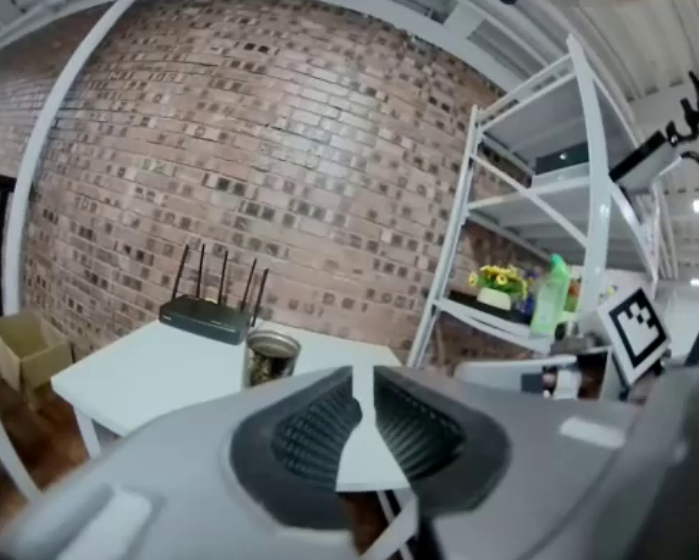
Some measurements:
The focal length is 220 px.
estimated depth of pixel (460, 133)	834 mm
estimated depth of pixel (376, 226)	828 mm
depth at pixel (199, 287)	660 mm
pixel (216, 150) distance from lens	664 mm
depth to pixel (442, 203)	866 mm
pixel (460, 133) ↔ pixel (383, 138) distance	422 mm
